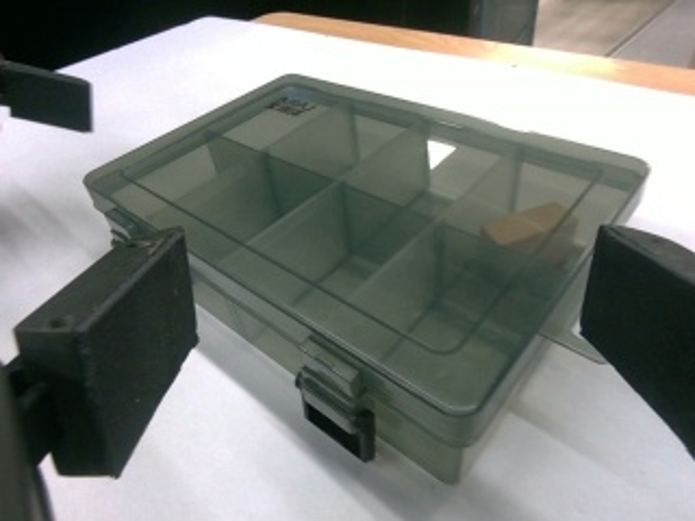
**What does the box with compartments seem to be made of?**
Translucent greenish-grey plastic

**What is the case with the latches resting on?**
A white tabletop or sheet

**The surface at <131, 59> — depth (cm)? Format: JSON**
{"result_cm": 48.3}

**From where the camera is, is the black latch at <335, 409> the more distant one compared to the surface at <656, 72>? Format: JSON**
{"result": false}

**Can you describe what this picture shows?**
A closed, see-through storage case with dividers sits on a white surface between black gripper fingers, with a small orange-brown block visible through its lid.

